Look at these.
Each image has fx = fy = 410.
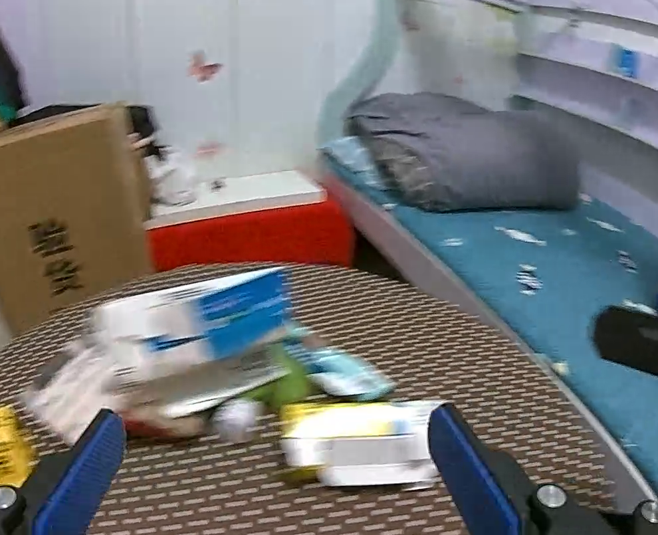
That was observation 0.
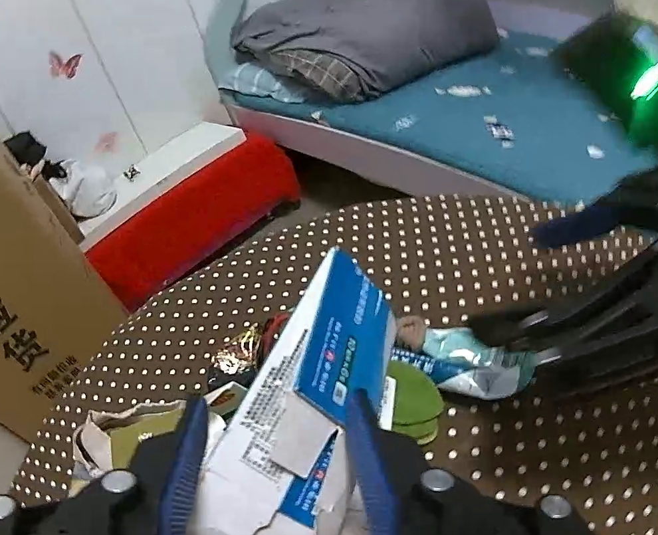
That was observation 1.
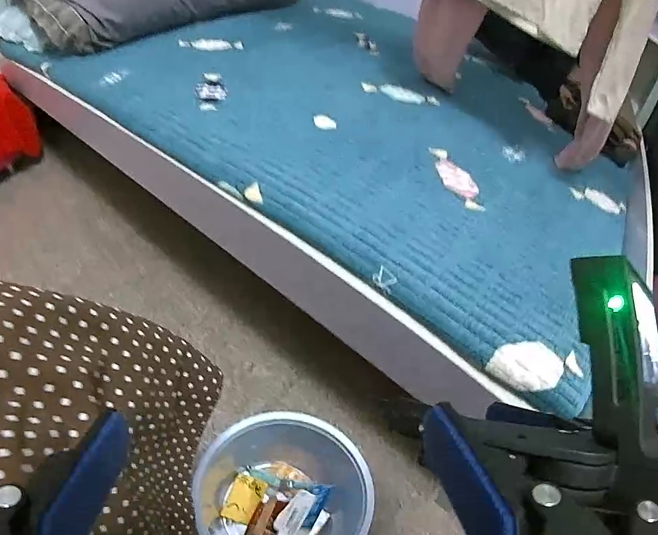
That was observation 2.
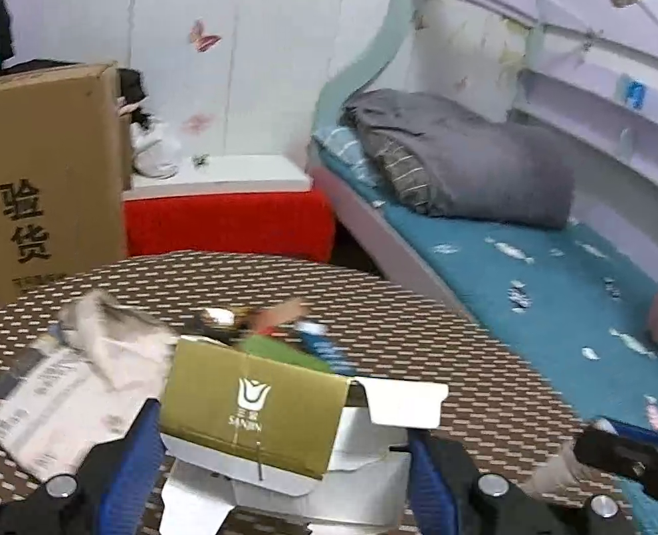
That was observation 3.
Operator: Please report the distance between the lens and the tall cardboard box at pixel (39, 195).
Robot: 76.0 centimeters
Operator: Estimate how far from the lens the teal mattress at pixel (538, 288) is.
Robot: 108.2 centimeters
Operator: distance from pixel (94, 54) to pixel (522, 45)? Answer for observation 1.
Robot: 166.9 centimeters
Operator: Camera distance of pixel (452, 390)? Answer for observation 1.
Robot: 19.8 centimeters
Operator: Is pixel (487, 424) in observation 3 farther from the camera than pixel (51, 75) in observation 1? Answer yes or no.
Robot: No
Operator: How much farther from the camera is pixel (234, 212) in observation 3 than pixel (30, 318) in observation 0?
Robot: 44.7 centimeters
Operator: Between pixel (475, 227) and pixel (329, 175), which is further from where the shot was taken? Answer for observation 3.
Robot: Pixel (329, 175)
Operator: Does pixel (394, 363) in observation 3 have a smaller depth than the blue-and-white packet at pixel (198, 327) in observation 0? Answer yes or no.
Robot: No
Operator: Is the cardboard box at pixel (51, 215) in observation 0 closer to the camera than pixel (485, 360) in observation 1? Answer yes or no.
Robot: No
